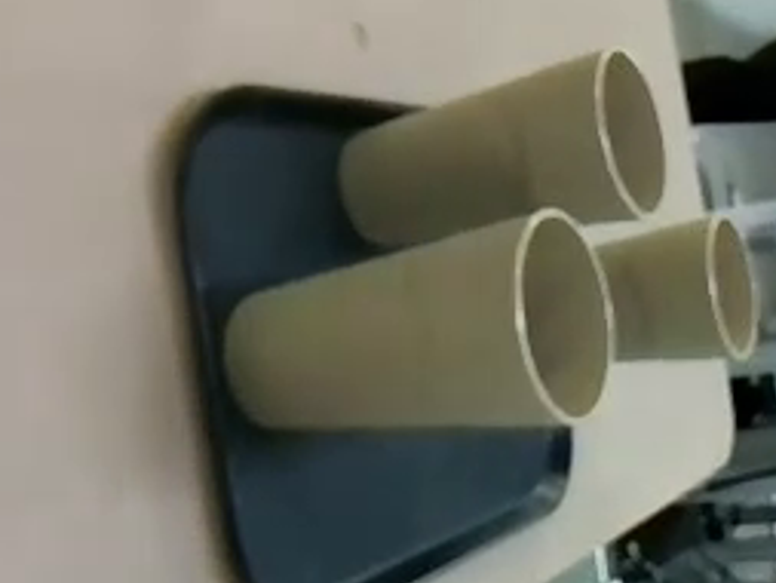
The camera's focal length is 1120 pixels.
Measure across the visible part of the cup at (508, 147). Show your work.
Actual span ≈ 16.9 cm
Opposite edges: (341, 166), (661, 130)
Span in pixels = sqrt((661 - 341)^2 + (166 - 130)^2) = 322 px
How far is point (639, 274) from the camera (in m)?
0.63
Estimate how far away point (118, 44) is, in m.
0.46
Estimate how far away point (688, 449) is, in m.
1.01
